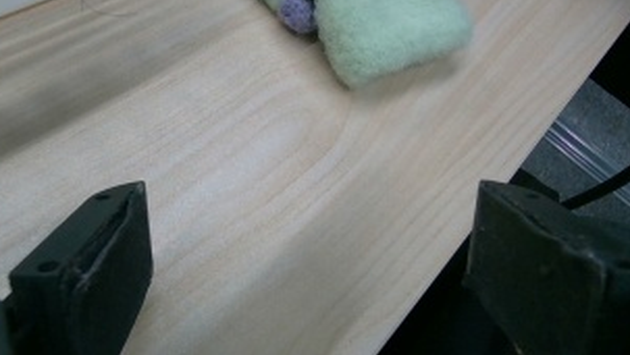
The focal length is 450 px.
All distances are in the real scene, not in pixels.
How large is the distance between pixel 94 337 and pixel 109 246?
0.045 ft

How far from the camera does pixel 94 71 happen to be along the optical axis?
0.13 m

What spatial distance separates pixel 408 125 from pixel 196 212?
83 millimetres

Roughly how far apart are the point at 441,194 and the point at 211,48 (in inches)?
3.61

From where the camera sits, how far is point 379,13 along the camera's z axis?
15.7 centimetres

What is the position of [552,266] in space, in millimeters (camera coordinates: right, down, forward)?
(38, 15, 77)

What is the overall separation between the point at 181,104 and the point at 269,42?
43mm

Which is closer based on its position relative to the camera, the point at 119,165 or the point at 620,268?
the point at 620,268

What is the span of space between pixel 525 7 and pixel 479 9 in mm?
29

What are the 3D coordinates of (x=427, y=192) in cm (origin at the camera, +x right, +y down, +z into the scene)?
(3.7, 0.5, 15.3)

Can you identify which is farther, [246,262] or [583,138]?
[583,138]

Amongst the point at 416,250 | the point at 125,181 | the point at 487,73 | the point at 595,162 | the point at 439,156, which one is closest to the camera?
the point at 125,181

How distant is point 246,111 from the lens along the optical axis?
0.14m

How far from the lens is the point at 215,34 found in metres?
0.15

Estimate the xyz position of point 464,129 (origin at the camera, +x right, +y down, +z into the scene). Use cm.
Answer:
(5.5, -1.8, 17.3)

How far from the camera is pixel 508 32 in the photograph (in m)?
0.21

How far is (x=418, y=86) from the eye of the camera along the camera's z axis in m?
0.18

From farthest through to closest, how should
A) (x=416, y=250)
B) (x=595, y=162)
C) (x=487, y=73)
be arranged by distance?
(x=595, y=162), (x=487, y=73), (x=416, y=250)

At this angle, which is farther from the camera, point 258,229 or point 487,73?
point 487,73

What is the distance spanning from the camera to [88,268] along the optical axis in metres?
0.06

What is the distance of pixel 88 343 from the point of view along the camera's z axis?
0.205 feet

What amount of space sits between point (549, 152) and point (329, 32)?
929mm

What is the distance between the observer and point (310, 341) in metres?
0.12
